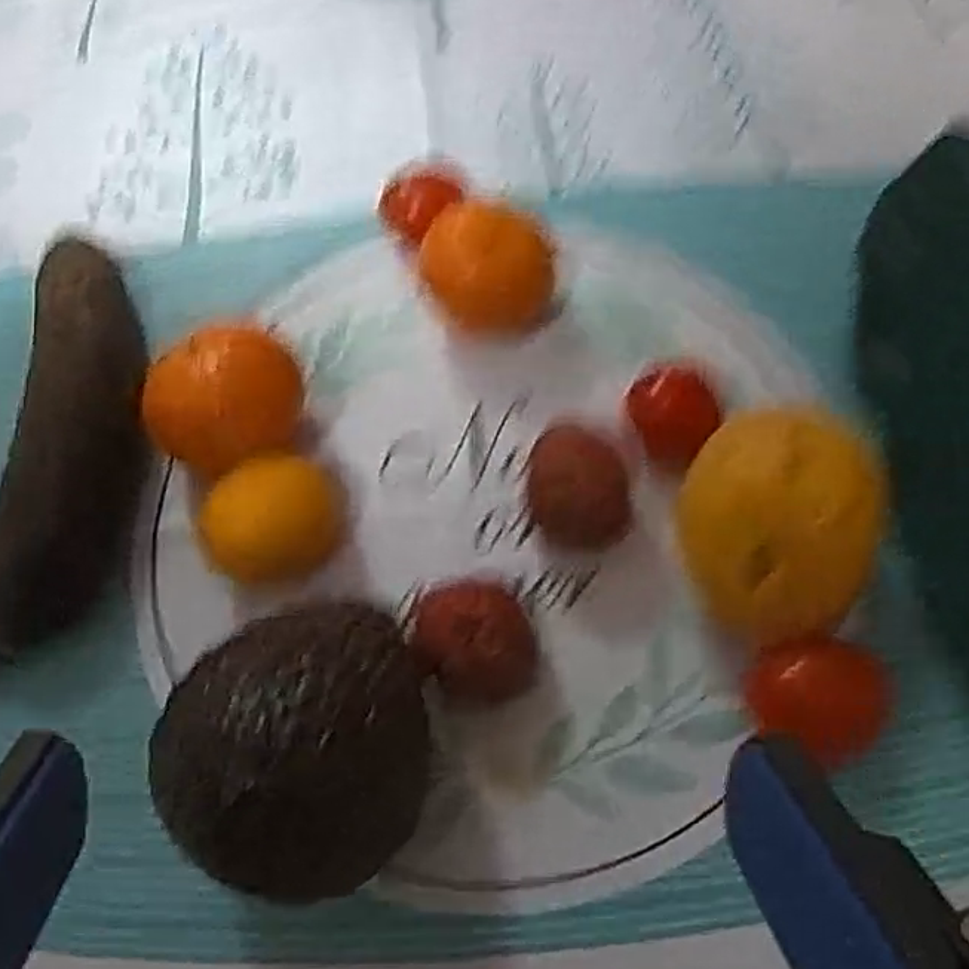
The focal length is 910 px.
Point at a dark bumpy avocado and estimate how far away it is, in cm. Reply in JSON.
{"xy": [291, 753], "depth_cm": 17.1}
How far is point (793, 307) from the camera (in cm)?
26.0
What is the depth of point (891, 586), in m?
0.22
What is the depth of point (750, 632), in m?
0.20
